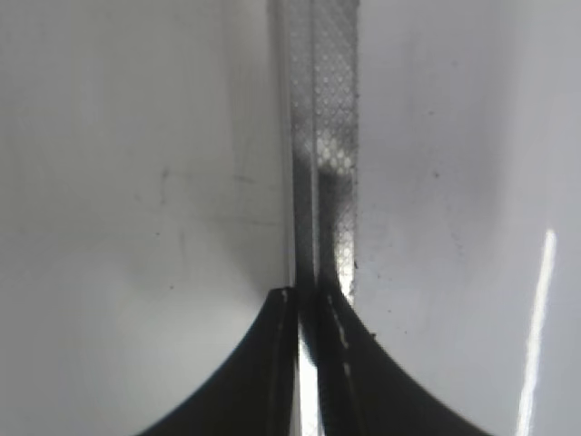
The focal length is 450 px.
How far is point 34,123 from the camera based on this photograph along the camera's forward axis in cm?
10.4

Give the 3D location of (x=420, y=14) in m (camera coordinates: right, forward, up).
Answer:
(0.029, 0.100, 0.042)

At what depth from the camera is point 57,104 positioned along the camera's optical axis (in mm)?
103

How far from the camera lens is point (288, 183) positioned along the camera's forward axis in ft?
0.358

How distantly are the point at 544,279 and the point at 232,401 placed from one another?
0.097m

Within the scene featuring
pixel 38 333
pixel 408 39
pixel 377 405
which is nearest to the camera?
pixel 377 405

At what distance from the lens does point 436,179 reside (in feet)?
0.364

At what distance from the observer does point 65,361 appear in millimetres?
125

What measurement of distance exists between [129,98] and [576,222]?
0.118 meters

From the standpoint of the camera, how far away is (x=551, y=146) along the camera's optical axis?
0.369ft

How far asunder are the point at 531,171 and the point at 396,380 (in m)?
0.069

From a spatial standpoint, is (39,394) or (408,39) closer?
(408,39)

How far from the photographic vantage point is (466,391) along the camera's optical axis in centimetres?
13.5

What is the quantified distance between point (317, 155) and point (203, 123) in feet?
0.092

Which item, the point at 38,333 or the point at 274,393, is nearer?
the point at 274,393

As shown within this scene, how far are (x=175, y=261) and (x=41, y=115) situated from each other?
4.6cm

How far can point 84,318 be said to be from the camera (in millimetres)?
121

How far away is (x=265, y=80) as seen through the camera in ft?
0.336

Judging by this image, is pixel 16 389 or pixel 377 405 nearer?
pixel 377 405

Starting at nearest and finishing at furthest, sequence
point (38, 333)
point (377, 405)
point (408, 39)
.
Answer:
point (377, 405) → point (408, 39) → point (38, 333)

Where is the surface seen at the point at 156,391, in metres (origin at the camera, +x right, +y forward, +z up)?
(-0.039, 0.130, -0.054)

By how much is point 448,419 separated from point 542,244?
7.5cm

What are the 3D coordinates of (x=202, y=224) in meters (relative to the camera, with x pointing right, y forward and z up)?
(-0.022, 0.113, -0.005)
